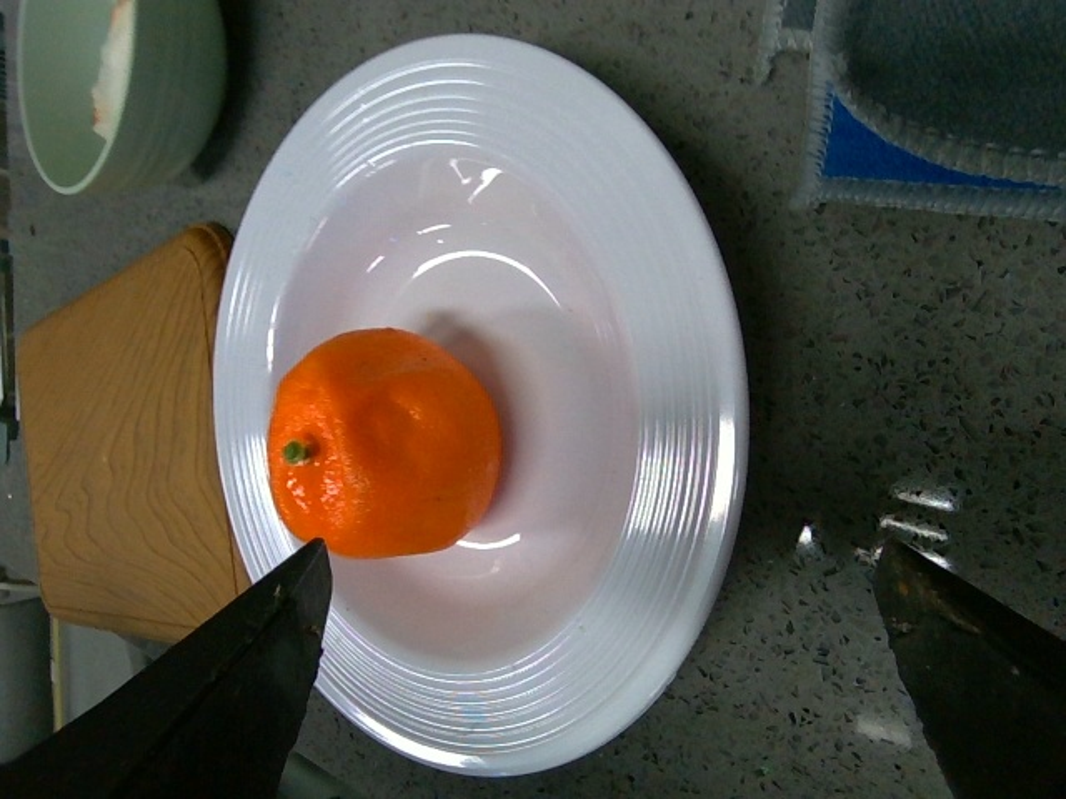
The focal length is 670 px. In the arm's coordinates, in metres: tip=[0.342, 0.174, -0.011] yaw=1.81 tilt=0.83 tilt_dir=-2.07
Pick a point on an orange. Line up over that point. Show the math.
Orange: at (383, 436)
Where the gripper would land: (731, 513)
Error right in the picture ≈ -0.087 m
Error up in the picture ≈ 0.013 m
Picture right, in the arm's axes = (cos(yaw), sin(yaw)) = (cos(1.81), sin(1.81)) = (-0.237, 0.972)
Picture up, in the arm's axes = (-sin(yaw), cos(yaw)) = (-0.972, -0.237)
Move = error right × picture right + error up × picture up = -0.087 × (-0.237, 0.972) + 0.013 × (-0.972, -0.237) = (0.008, -0.088) m
New position = tip + move = (0.342, 0.174) + (0.008, -0.088) = (0.350, 0.086) m
Length of the move = √(0.008² + (-0.088)²) = 0.088 m
Lined up before moving (within 0.02 m)? 0.088 ≥ 0.02, so no
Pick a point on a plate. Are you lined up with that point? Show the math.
Plate: at (468, 195)
Where the gripper would land: (731, 513)
Error right in the picture ≈ -0.093 m
Error up in the picture ≈ 0.088 m
Picture right, in the arm's axes = (cos(yaw), sin(yaw)) = (cos(1.81), sin(1.81)) = (-0.237, 0.972)
Picture up, in the arm's axes = (-sin(yaw), cos(yaw)) = (-0.972, -0.237)
Move = error right × picture right + error up × picture up = -0.093 × (-0.237, 0.972) + 0.088 × (-0.972, -0.237) = (-0.063, -0.111) m
New position = tip + move = (0.342, 0.174) + (-0.063, -0.111) = (0.279, 0.063) m
Length of the move = √((-0.063)² + (-0.111)²) = 0.128 m
Lined up (within 0.02 m)? 0.128 ≥ 0.02, so no
